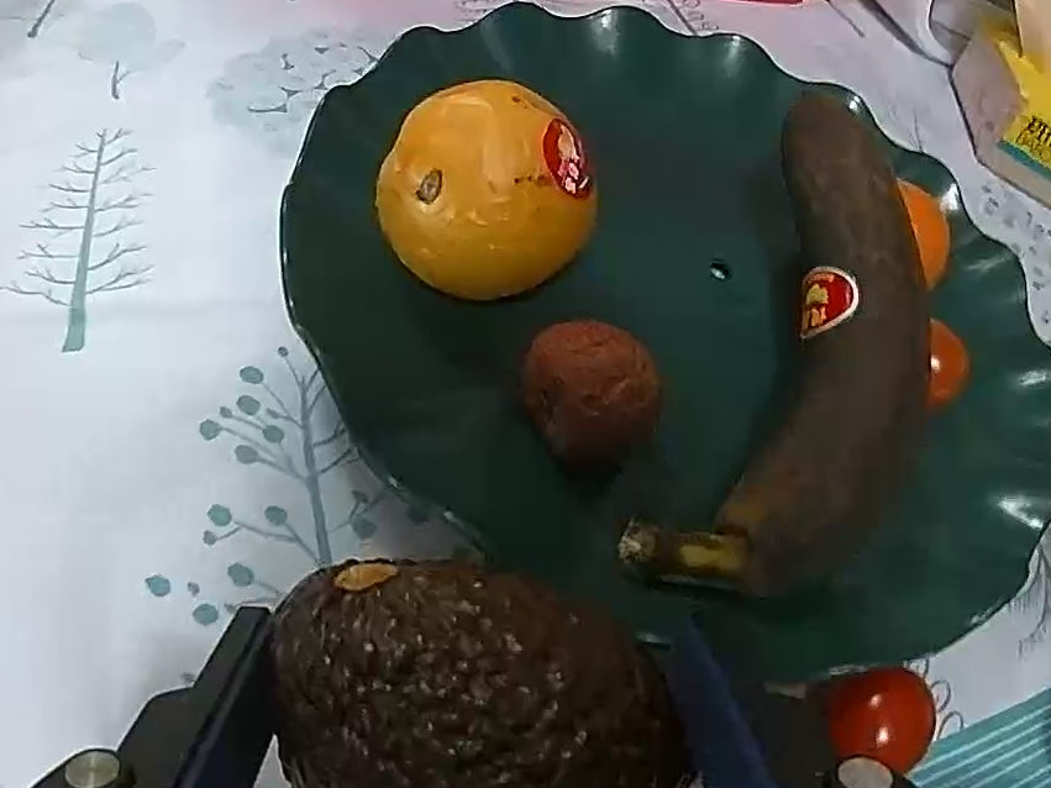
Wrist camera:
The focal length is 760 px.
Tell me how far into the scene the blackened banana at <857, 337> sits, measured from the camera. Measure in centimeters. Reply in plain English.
Relative to the camera, the blackened banana at <857, 337> sits at a depth of 15.8cm.
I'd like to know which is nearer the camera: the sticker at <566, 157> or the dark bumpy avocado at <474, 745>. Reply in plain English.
From the camera's viewpoint, the closer of the sticker at <566, 157> and the dark bumpy avocado at <474, 745> is the dark bumpy avocado.
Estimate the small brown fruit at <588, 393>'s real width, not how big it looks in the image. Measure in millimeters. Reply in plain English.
The true width of the small brown fruit at <588, 393> is 29mm.
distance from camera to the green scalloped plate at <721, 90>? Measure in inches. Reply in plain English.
Looking through the camera, the green scalloped plate at <721, 90> is about 10.1in away.
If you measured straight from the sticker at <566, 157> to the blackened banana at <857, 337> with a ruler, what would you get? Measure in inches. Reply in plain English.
In the real scene, the sticker at <566, 157> and the blackened banana at <857, 337> are separated by 3.1in, point to point.
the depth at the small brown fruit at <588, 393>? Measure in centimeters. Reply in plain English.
The distance from the camera to the small brown fruit at <588, 393> is 15.7cm.
